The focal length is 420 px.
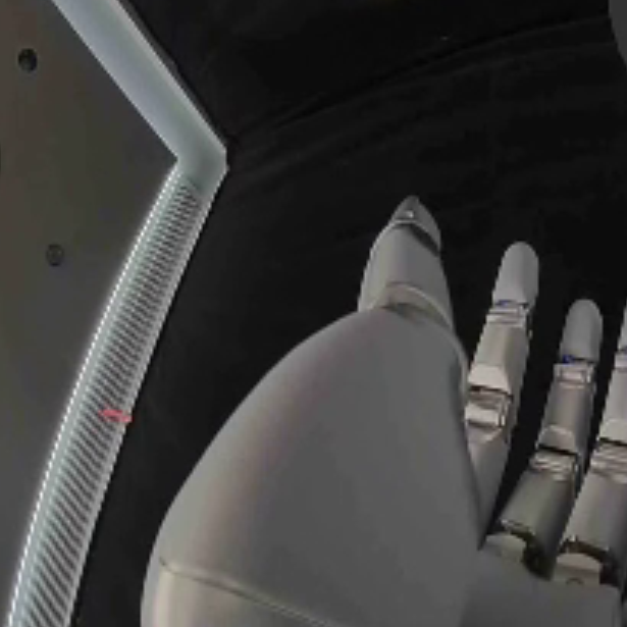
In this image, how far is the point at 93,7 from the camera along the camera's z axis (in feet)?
5.148

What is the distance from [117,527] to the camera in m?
1.402

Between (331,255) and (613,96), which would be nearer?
(613,96)

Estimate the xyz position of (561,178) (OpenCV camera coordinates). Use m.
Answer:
(0.473, -0.212, 0.693)

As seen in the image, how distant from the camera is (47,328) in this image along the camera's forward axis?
1544 millimetres

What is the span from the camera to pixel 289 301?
1170 mm

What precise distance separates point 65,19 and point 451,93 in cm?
162.9

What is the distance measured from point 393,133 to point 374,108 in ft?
0.582

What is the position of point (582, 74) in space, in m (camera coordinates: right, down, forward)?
(0.589, -0.438, 0.745)

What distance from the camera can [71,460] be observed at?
155.1cm

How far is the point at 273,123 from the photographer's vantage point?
184.2cm

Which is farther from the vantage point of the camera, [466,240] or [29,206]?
[29,206]

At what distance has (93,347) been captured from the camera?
5.519ft

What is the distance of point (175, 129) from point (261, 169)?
564 millimetres

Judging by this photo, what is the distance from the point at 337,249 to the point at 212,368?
526 millimetres

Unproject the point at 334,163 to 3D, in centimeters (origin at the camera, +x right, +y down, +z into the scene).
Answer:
(6.2, -38.4, 130.7)

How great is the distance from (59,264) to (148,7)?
3.199 ft

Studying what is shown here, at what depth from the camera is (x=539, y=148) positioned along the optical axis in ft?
2.490

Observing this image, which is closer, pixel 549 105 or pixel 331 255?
pixel 549 105

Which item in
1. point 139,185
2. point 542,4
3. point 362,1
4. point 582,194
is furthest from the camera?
point 139,185

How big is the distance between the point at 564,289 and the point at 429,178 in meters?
0.443

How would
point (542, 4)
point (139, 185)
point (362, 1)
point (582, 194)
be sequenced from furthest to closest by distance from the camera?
point (139, 185) > point (362, 1) > point (542, 4) > point (582, 194)

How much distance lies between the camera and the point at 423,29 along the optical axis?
3.733ft
